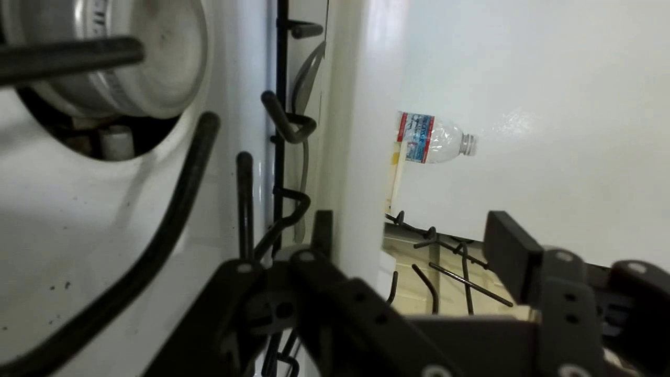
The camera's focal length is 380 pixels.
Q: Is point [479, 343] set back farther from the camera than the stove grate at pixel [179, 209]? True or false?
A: False.
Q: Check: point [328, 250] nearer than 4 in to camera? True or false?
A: False.
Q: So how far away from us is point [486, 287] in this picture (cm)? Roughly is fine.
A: Estimated at 60 cm.
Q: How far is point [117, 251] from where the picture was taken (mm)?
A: Maybe 165 mm.
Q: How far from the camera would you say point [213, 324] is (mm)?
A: 90 mm from the camera.
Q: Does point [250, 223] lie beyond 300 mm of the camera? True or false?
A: False.
